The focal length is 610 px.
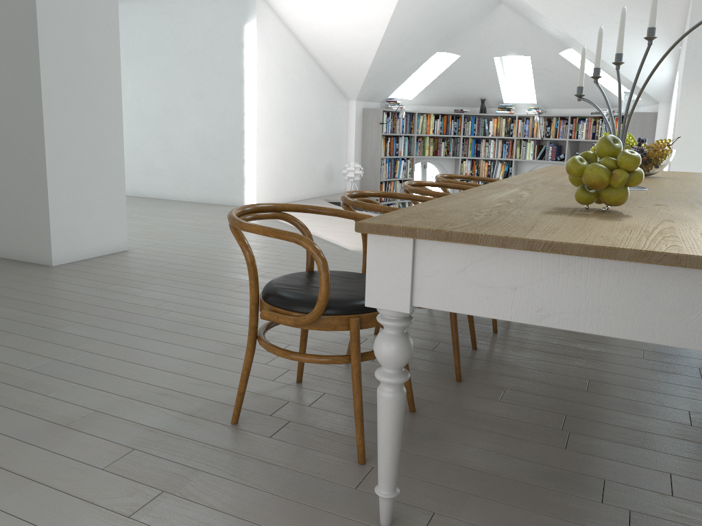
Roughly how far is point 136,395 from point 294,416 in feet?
2.03

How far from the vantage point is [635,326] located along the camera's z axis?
120 cm

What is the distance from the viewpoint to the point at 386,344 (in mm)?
1446

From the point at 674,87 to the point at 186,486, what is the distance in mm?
7525

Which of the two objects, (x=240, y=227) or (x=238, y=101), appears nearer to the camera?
(x=240, y=227)

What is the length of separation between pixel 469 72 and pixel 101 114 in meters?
7.07

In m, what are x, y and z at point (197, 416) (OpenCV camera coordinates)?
(-0.54, 0.60, 2.13)

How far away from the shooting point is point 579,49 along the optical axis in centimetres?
794

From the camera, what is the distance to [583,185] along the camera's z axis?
1.74 metres

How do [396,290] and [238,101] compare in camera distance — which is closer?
[396,290]

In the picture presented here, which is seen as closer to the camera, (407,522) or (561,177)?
(407,522)

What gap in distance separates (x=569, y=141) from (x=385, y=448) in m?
9.57

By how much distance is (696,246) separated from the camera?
1199 mm

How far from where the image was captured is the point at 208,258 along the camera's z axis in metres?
4.67

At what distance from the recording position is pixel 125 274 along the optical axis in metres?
4.11

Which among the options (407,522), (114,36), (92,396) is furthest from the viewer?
(114,36)

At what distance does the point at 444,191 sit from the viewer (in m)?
3.90

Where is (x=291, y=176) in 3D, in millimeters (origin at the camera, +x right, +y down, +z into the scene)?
(-825, -942, 8360)

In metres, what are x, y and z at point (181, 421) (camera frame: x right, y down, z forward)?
(-0.58, 0.61, 2.09)

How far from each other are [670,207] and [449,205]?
0.70 meters

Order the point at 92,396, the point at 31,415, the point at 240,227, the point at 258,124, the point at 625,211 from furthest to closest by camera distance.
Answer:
1. the point at 258,124
2. the point at 92,396
3. the point at 31,415
4. the point at 240,227
5. the point at 625,211

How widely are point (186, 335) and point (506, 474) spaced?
172 centimetres

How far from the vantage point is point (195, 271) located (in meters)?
4.25
